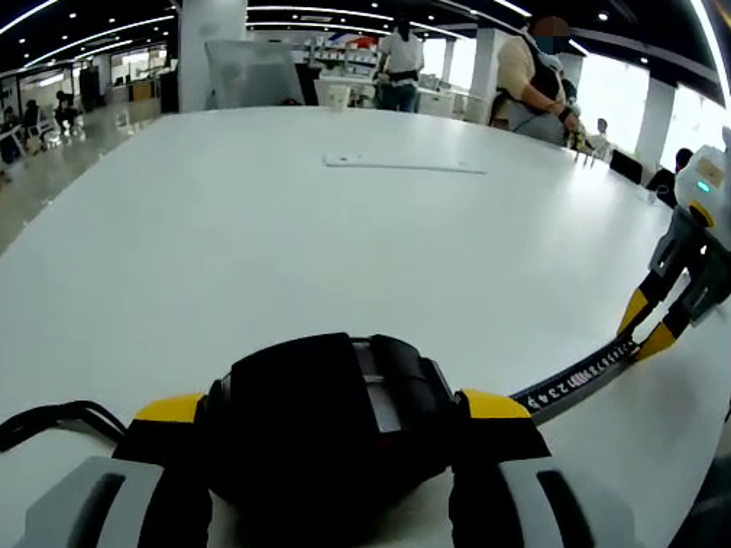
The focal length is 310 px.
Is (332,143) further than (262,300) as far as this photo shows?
Yes

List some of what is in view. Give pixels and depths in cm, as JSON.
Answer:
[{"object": "blade", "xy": [579, 378], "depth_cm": 17.6}, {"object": "case", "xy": [326, 433], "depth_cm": 6.7}]

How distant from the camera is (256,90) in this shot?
3.215 ft

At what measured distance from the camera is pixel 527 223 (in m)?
0.386

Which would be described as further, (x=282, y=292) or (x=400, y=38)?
(x=400, y=38)

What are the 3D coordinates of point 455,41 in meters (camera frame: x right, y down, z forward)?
(2.041, -4.866, 4.924)

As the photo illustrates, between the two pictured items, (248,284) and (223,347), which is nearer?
(223,347)

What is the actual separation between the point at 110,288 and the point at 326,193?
10.51 inches

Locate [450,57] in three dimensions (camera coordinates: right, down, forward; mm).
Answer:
(1924, -4524, 5124)

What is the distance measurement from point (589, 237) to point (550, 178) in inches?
12.20

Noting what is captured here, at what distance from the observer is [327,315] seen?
21.2 cm

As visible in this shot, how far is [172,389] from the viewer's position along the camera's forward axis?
143 millimetres

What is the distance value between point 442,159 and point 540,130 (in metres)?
1.063

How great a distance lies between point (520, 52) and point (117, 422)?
170.9 cm

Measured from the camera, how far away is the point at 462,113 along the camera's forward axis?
488.3 centimetres

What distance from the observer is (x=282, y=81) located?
106.5 centimetres

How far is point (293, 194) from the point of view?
1.159 feet

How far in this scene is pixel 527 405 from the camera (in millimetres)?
160
